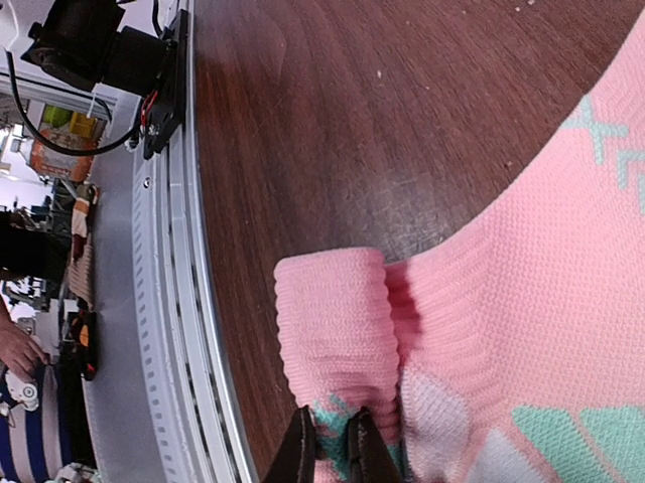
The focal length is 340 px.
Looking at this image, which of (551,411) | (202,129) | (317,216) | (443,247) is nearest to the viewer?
(551,411)

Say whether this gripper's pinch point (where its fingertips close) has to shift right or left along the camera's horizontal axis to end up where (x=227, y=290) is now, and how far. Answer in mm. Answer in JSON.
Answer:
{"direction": "left", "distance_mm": 54}

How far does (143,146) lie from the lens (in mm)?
310

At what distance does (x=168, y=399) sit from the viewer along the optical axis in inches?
8.09

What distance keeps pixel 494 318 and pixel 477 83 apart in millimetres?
73

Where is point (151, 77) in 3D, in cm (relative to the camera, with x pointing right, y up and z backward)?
(-16.8, 15.4, -27.1)

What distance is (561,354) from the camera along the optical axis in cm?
6.2

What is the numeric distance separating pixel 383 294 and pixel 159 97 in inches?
11.81

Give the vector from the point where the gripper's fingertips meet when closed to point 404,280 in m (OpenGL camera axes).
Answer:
(0.020, 0.043, -0.001)

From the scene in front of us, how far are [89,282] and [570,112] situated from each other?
0.550 meters

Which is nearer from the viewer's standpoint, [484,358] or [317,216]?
[484,358]

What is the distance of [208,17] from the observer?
27.1 cm

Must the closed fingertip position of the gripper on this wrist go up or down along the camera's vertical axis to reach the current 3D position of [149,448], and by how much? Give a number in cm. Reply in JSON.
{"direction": "down", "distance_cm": 12.8}

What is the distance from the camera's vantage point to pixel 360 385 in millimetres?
82

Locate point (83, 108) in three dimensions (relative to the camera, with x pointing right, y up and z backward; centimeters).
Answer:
(-43.4, 23.3, -46.8)

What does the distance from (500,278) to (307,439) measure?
6.2cm

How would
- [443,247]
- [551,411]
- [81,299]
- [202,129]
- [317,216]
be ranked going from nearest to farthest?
1. [551,411]
2. [443,247]
3. [317,216]
4. [202,129]
5. [81,299]

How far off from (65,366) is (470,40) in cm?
94.3

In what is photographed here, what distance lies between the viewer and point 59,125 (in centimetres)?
51.1

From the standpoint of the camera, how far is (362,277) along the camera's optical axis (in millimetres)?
86

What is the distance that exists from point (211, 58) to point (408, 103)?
0.659ft

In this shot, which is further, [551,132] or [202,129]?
[202,129]

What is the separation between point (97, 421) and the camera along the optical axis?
402 mm

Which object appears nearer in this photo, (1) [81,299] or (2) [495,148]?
(2) [495,148]

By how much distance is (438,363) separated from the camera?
0.268 feet

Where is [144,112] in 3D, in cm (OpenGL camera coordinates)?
(-18.7, 13.0, -29.9)

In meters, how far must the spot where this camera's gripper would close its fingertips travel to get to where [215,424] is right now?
0.113
